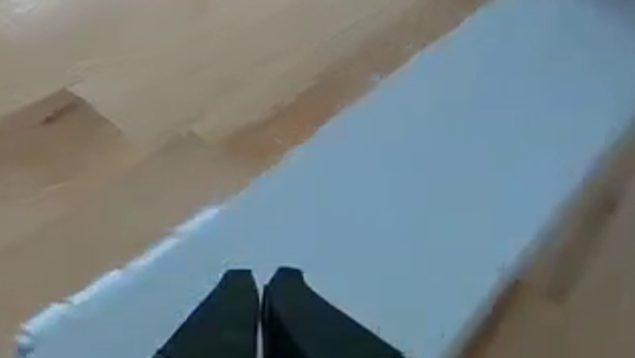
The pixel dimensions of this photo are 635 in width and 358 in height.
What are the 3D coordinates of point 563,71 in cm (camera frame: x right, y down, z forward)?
(6.5, -2.9, 19.2)

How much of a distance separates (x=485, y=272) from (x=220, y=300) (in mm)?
66

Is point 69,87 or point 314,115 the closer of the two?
point 69,87

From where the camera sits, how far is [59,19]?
0.249 m

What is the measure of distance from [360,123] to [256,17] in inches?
5.84

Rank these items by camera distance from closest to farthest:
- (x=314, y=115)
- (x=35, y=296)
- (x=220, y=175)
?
(x=35, y=296), (x=220, y=175), (x=314, y=115)

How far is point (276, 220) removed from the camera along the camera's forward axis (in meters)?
0.137

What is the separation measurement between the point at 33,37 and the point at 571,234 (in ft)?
0.705

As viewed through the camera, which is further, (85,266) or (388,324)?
(85,266)

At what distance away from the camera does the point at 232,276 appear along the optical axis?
10.2cm

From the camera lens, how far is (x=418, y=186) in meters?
0.151

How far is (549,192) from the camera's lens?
0.518 feet

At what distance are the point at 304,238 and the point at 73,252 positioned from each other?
8.0 centimetres

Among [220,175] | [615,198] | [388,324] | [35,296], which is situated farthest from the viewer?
[615,198]

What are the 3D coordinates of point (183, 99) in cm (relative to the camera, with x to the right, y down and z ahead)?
(-5.0, -3.0, 24.0)

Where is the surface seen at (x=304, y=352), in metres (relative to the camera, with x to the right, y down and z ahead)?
(-0.002, 0.020, 0.077)

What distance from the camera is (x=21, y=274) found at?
0.551 feet

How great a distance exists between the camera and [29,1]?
25.1cm

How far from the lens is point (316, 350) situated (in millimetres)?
77

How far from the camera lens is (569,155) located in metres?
0.168

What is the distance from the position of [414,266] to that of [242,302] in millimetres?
54

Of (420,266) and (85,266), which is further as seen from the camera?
(85,266)

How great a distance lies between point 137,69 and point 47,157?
0.060 meters
